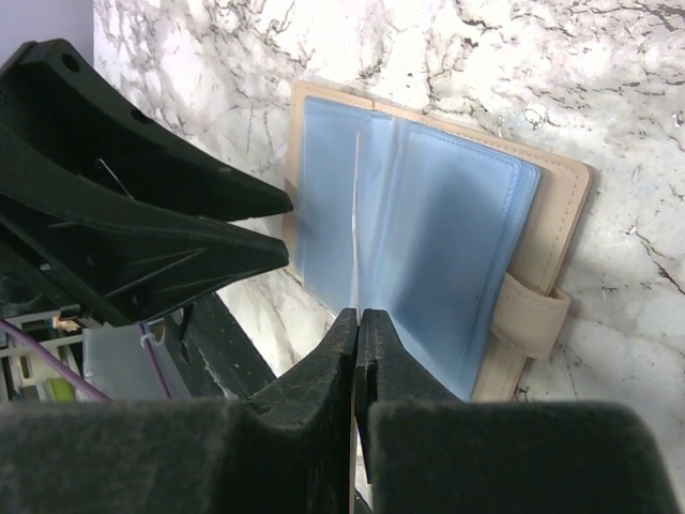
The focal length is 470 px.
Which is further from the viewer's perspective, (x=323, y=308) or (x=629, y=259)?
(x=323, y=308)

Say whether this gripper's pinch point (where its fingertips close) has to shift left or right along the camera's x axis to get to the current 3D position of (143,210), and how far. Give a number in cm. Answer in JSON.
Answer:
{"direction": "left", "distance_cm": 8.7}

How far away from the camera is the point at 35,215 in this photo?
0.593 ft

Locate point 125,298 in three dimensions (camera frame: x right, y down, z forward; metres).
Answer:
(-0.098, 0.019, 0.219)

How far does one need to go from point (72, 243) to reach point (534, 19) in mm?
191

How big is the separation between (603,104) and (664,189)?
31mm

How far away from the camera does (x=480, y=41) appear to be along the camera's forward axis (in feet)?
0.528

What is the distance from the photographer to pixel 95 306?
21.3cm

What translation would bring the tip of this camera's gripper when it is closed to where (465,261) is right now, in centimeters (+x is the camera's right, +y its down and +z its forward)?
(3.8, -1.8, 2.0)

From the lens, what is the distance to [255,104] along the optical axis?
0.292 meters

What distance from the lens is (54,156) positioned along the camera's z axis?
206mm

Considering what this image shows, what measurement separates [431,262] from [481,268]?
0.024 meters

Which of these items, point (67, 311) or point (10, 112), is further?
point (67, 311)

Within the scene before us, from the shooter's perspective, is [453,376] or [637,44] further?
[453,376]

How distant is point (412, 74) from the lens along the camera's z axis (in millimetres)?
188

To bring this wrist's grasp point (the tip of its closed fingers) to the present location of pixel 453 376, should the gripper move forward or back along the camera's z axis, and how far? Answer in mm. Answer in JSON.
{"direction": "forward", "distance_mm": 31}

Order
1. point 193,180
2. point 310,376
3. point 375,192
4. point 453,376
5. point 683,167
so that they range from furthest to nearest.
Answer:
point 193,180 > point 375,192 > point 453,376 > point 683,167 > point 310,376

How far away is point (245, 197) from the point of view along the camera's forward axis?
0.240m

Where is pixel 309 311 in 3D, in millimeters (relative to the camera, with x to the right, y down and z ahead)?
(-18, 31, 271)

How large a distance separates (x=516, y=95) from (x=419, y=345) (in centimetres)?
10.4

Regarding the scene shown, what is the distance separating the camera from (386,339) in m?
0.110

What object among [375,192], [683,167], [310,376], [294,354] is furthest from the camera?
[294,354]

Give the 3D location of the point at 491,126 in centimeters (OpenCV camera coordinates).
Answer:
(5.3, -4.6, 16.1)

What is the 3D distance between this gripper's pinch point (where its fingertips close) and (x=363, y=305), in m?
0.073

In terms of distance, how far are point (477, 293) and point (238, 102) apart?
0.711 ft

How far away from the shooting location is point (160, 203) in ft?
0.800

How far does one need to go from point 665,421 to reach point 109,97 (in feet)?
0.806
